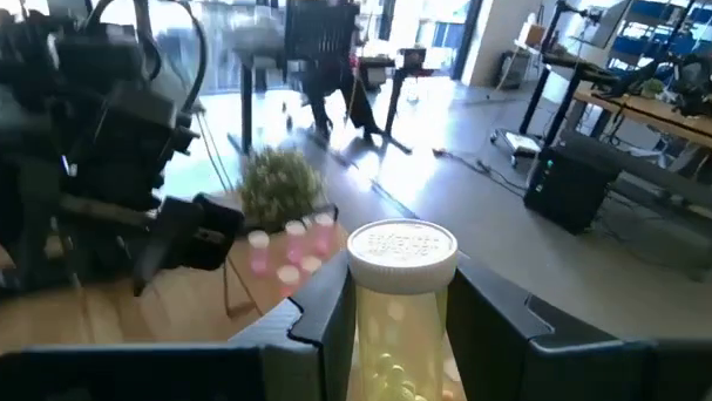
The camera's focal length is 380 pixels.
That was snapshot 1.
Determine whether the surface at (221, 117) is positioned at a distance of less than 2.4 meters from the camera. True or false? False
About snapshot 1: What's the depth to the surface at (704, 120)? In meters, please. 2.30 meters
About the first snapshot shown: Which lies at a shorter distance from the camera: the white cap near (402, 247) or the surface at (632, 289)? The white cap near (402, 247)
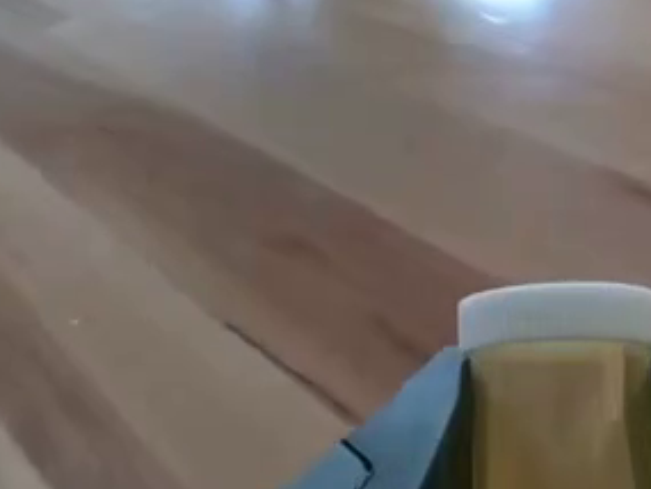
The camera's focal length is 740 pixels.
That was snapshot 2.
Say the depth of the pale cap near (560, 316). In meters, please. 0.09 meters
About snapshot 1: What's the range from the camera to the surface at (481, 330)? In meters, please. 0.08 meters
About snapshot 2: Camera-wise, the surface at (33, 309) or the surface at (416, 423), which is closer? The surface at (416, 423)
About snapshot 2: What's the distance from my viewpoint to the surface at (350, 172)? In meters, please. 0.20 meters
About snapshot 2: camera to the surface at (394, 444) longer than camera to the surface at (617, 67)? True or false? False
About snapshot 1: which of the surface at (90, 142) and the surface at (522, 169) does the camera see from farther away The surface at (522, 169)
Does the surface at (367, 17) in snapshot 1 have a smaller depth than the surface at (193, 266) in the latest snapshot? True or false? False
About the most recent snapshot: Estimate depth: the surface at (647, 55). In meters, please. 0.20 meters
